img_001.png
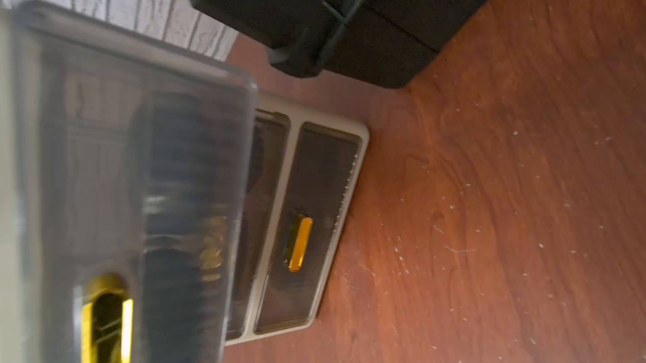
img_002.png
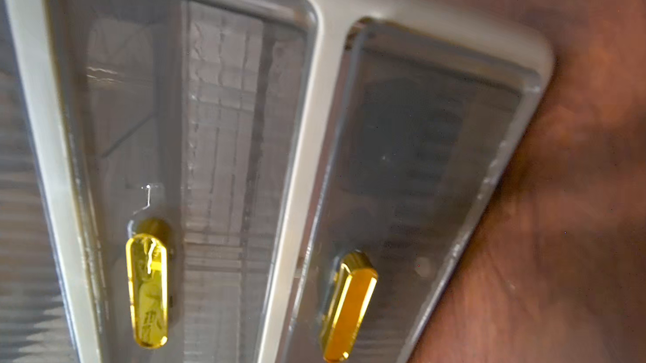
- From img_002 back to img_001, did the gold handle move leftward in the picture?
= yes
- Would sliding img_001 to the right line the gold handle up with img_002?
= yes
